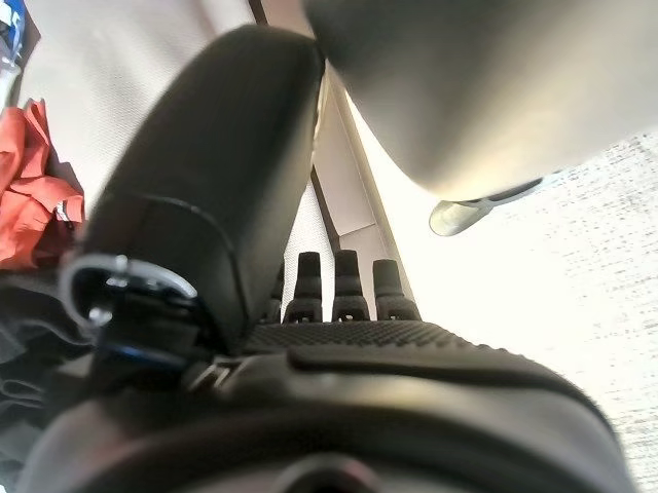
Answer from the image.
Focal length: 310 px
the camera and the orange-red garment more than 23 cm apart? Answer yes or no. yes
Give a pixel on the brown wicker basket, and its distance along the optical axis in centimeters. I don't see a brown wicker basket.
